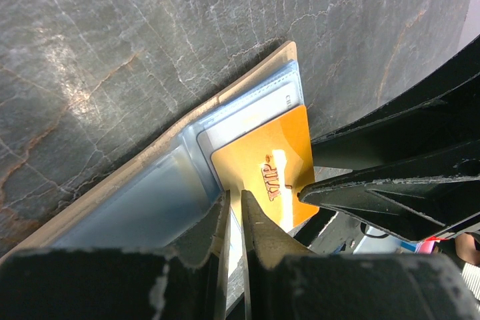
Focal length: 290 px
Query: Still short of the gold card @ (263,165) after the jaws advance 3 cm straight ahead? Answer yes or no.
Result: No.
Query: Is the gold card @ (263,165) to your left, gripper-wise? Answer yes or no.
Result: No.
